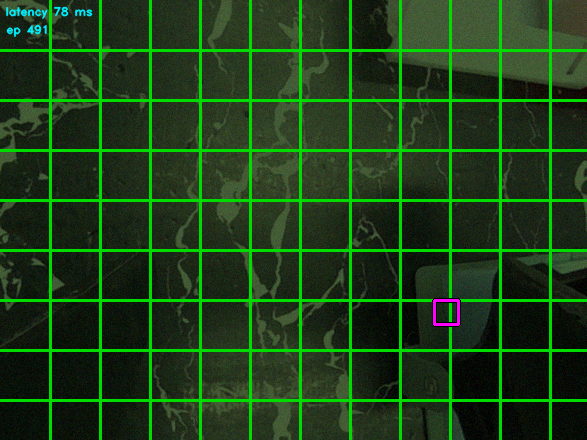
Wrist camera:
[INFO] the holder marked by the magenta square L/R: Right
